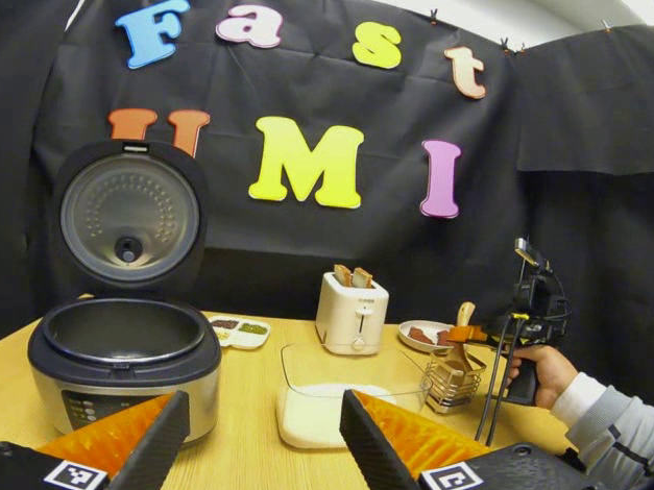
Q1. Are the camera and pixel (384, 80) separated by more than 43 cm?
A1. Yes

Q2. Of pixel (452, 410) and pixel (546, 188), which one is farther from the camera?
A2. pixel (546, 188)

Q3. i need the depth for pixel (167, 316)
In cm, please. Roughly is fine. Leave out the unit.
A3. 40

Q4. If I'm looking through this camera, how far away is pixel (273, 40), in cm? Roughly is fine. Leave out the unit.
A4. 89

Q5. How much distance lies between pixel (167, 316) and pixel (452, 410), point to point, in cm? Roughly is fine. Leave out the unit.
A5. 49

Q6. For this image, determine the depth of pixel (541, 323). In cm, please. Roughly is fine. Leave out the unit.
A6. 36

